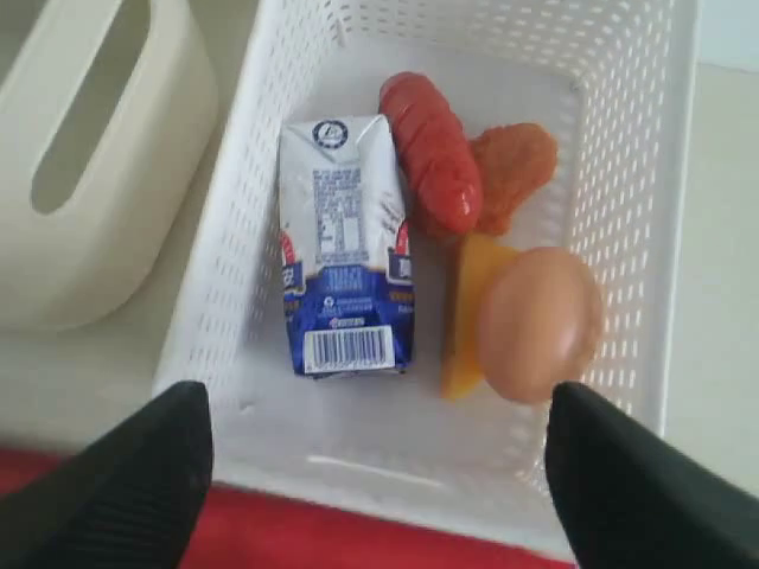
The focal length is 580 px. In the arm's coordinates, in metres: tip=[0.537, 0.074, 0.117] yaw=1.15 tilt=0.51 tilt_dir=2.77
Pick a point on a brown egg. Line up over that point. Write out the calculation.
Brown egg: pixel (541, 311)
Where the gripper would land: (381, 386)
Offset right in the image ≈ 0.051 m
Offset up in the image ≈ 0.030 m
Image right, in the arm's axes = (cos(yaw), sin(yaw)) = (cos(1.15), sin(1.15)) = (0.408, 0.913)
Image up, in the arm's axes = (-sin(yaw), cos(yaw)) = (-0.913, 0.408)
Move = offset right × image right + offset up × image up = 0.051 × (0.408, 0.913) + 0.030 × (-0.913, 0.408) = (-0.007, 0.059) m
New position = tip + move = (0.537, 0.074) + (-0.007, 0.059) = (0.530, 0.133) m
Distance to move = √((-0.007)² + 0.059²) = 0.059 m
Lined up before the move (within 0.02 m)? 0.059 ≥ 0.02, so no
